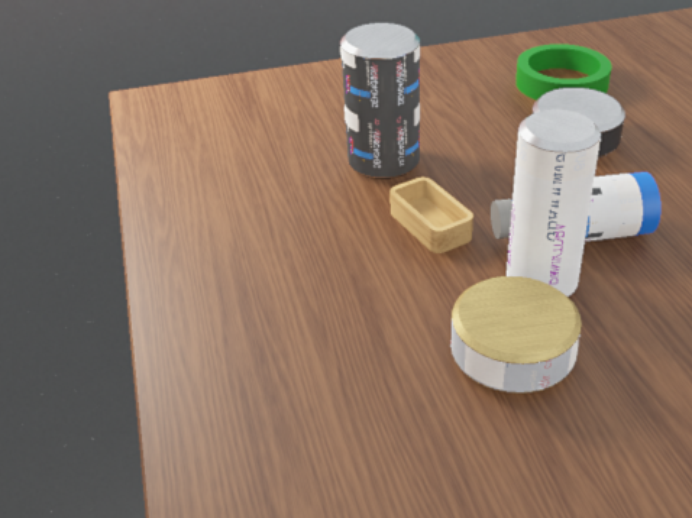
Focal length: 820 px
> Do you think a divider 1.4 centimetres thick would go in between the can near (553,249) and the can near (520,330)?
nope
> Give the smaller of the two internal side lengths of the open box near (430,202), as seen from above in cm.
3.1
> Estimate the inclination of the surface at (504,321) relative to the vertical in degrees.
90
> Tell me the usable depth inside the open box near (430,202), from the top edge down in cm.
1.8
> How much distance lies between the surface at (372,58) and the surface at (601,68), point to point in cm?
30.4
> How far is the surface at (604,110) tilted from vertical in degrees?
90
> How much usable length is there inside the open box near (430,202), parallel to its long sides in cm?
6.6
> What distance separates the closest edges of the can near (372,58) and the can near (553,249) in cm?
15.5
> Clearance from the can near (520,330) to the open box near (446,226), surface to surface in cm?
7.7
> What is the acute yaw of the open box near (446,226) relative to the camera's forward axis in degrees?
26
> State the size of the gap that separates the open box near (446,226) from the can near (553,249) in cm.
4.7
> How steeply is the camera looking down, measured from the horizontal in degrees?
38
